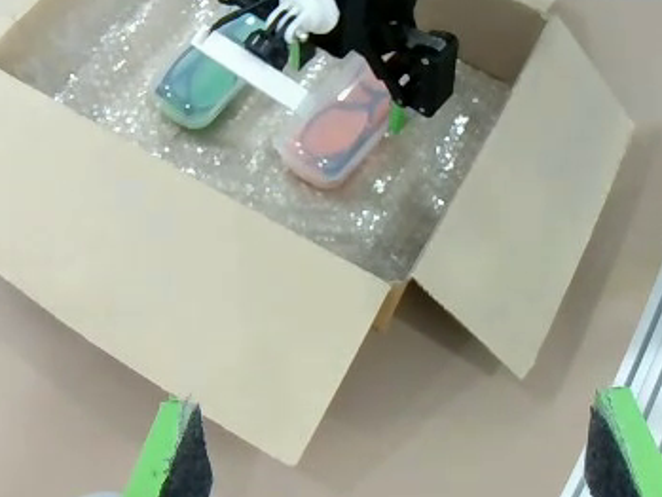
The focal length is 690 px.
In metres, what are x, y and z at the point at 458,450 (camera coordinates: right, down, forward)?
(0.087, 0.141, 0.460)

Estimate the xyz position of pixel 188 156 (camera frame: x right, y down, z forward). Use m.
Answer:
(-0.112, -0.071, 0.530)

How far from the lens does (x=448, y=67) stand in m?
0.440

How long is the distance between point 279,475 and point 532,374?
7.63 inches

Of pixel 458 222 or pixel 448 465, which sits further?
pixel 448 465

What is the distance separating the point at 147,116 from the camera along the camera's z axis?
0.543m

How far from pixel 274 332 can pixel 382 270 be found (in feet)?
0.380

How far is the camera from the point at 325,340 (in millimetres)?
406

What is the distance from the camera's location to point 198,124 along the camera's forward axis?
1.740 ft

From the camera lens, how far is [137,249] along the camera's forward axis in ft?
1.406

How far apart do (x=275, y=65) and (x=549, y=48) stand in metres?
0.216

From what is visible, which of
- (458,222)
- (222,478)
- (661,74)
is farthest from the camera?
(661,74)

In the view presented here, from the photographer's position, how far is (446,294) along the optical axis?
1.318 feet

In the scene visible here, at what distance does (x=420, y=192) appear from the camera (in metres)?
0.524

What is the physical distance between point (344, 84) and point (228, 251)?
0.687 feet

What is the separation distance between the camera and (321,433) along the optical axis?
463 mm

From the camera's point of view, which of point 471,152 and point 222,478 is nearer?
point 222,478
